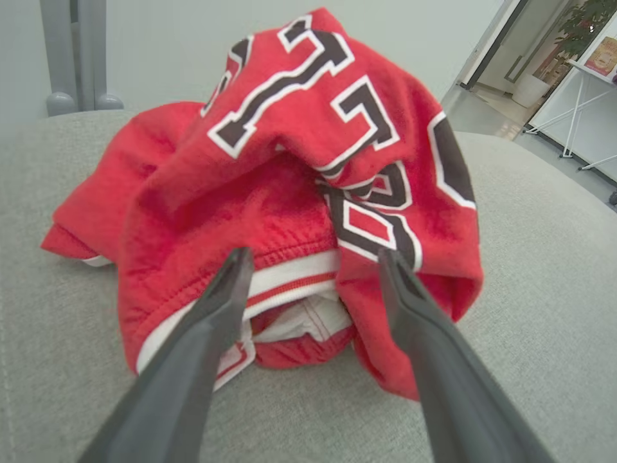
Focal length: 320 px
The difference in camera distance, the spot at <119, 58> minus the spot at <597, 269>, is 3.9 inches.
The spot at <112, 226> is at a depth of 6.1 inches.
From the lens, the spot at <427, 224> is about 5.1 inches away.
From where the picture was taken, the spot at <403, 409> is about 6.8 inches away.
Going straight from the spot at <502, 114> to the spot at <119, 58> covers 169.1 inches.
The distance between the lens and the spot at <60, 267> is 6.9 inches.
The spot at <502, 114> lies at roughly 146.7 inches from the camera.
